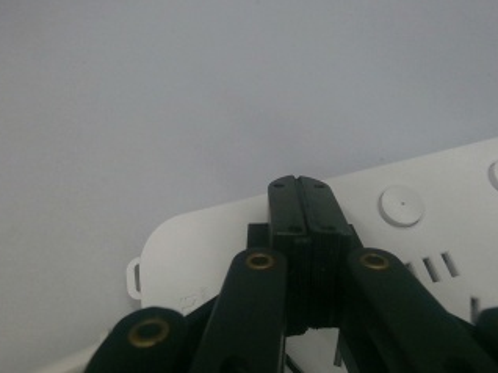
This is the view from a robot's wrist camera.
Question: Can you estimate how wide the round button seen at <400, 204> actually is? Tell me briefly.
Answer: Maybe 1.4 cm.

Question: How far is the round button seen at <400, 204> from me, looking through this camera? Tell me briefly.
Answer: I'd estimate 11.8 cm.

